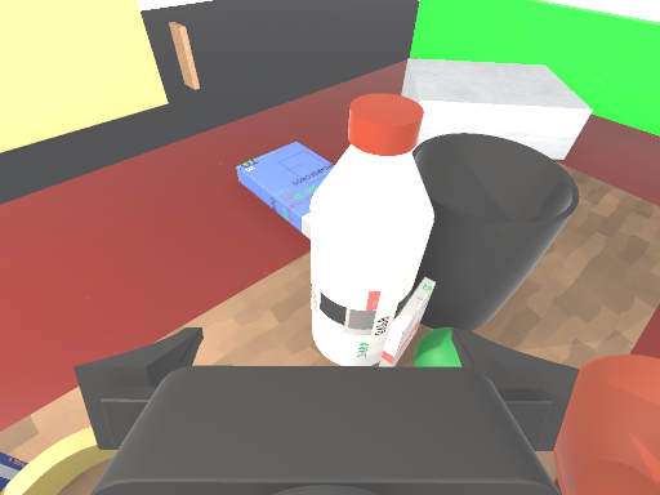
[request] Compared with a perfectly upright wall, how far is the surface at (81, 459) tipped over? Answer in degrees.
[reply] 0
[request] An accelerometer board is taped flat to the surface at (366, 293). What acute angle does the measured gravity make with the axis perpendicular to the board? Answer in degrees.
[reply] 90
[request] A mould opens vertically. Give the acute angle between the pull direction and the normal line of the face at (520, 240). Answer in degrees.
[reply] 90
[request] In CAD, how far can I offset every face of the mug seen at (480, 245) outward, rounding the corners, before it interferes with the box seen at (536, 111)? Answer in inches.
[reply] 6
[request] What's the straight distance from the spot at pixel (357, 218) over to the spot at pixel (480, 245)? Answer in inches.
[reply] 3
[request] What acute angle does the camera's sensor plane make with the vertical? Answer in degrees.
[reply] 46
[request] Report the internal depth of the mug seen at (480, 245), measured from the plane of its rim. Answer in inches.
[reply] 4
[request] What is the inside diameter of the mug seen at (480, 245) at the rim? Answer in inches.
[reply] 4
